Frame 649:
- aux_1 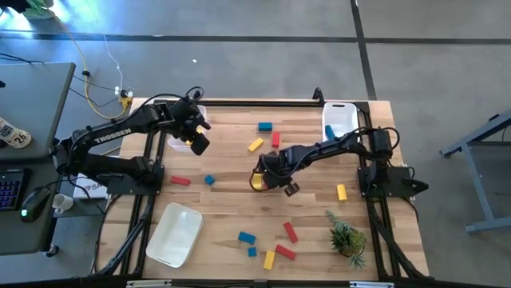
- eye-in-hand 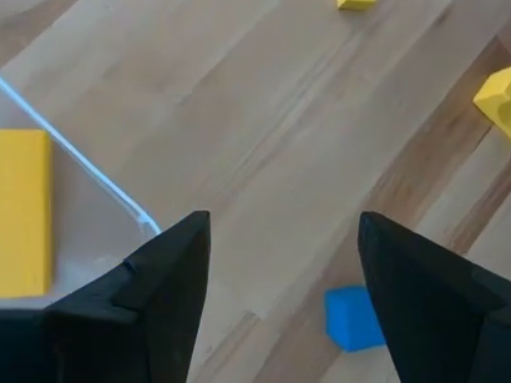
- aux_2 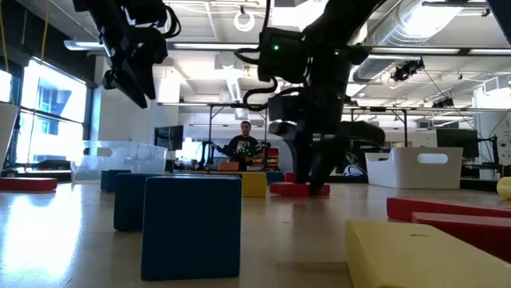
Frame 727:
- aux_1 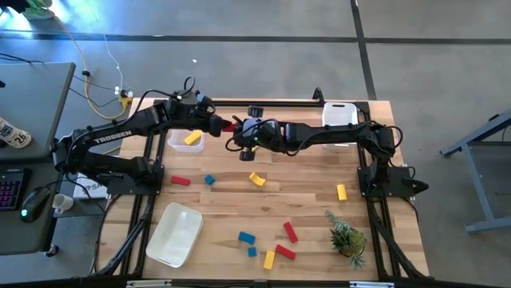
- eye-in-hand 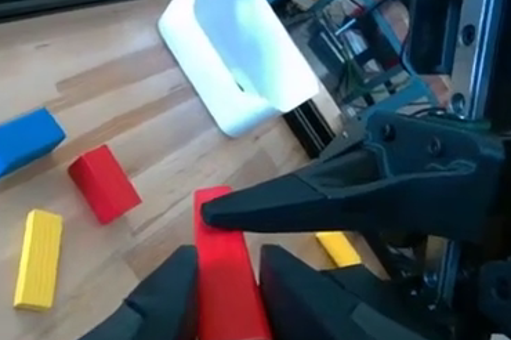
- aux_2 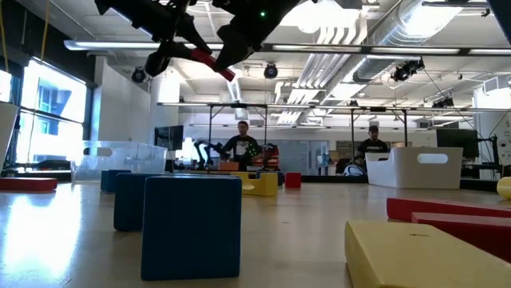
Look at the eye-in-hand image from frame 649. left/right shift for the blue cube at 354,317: Right 5.2 centimeters
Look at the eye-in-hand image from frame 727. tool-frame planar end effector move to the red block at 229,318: Left 0.2 centimeters, down 0.3 centimeters
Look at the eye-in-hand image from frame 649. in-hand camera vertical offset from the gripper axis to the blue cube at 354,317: Down 12.0 centimeters
